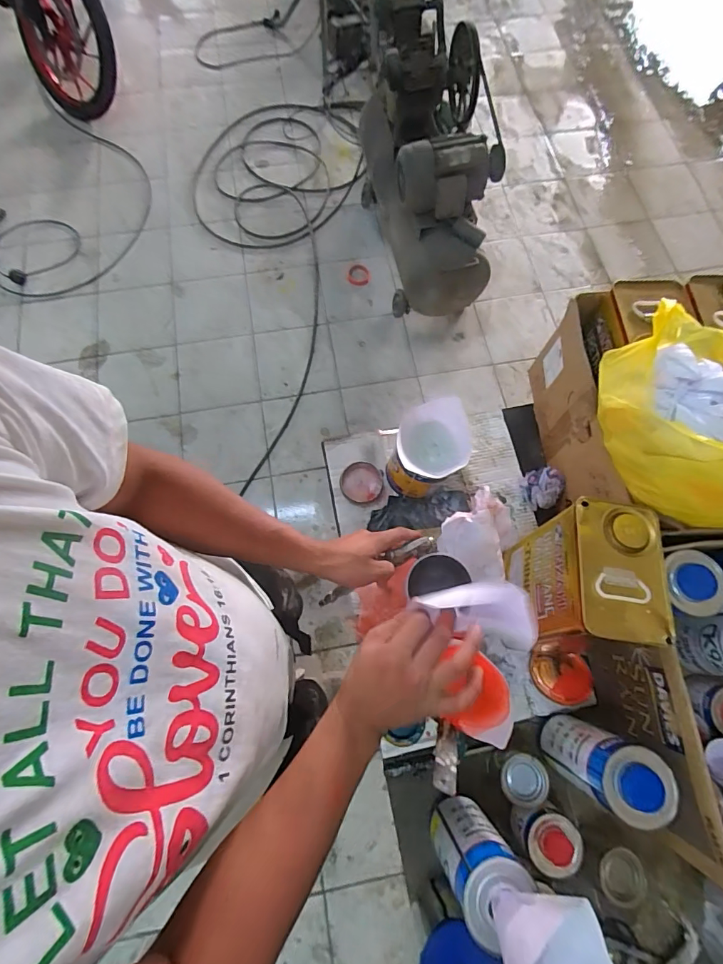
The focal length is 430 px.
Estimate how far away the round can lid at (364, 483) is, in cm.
78.1
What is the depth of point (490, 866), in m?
0.51
